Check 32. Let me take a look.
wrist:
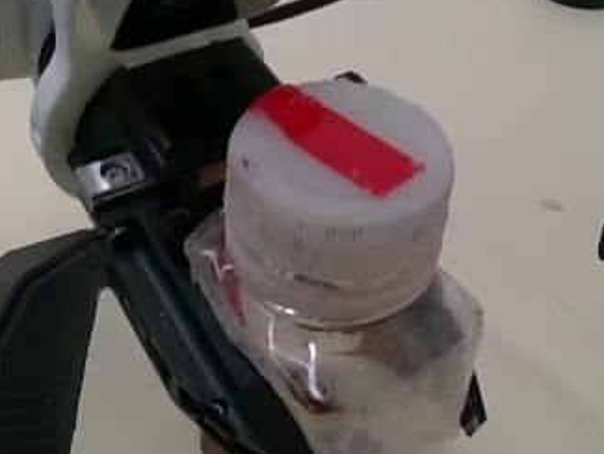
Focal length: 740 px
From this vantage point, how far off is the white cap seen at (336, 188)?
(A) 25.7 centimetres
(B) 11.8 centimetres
(B) 11.8 centimetres
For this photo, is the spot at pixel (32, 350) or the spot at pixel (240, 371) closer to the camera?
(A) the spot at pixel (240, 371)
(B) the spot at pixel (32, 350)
(B) the spot at pixel (32, 350)
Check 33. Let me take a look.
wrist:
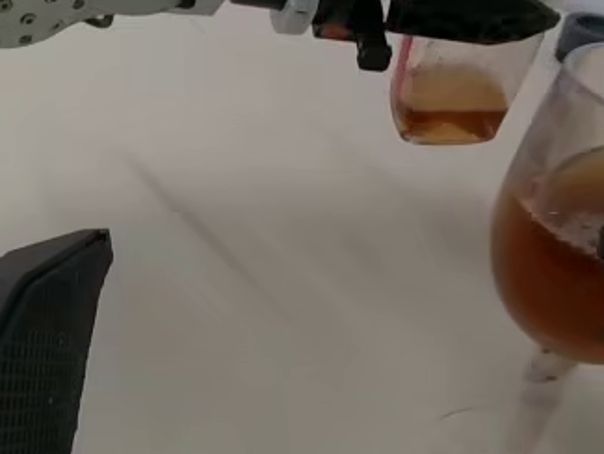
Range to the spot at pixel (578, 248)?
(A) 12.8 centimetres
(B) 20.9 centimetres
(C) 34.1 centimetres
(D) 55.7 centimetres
(B) 20.9 centimetres
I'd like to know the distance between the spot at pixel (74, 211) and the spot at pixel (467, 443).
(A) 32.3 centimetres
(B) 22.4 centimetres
(B) 22.4 centimetres
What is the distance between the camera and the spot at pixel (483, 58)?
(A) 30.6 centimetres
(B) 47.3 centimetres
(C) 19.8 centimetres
(A) 30.6 centimetres
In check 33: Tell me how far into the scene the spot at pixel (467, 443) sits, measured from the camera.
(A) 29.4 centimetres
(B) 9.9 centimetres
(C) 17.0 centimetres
(A) 29.4 centimetres
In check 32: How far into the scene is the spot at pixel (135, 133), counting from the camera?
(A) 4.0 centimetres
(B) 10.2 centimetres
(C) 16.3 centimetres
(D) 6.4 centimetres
(C) 16.3 centimetres
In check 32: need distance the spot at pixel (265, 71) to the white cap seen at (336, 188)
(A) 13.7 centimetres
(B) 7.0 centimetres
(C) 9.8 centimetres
(B) 7.0 centimetres
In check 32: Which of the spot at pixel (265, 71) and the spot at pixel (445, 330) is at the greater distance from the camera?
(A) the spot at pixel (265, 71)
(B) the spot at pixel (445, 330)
(A) the spot at pixel (265, 71)
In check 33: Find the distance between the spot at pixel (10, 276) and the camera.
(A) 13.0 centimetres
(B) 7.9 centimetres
(B) 7.9 centimetres
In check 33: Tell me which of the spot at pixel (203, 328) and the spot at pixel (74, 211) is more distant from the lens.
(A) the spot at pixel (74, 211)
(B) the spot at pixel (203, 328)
(A) the spot at pixel (74, 211)
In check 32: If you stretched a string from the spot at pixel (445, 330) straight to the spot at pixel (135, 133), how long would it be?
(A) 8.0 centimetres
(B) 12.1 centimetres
(A) 8.0 centimetres
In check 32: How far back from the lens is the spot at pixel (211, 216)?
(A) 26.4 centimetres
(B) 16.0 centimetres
(B) 16.0 centimetres
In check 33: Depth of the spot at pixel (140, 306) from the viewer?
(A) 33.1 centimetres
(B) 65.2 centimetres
(A) 33.1 centimetres
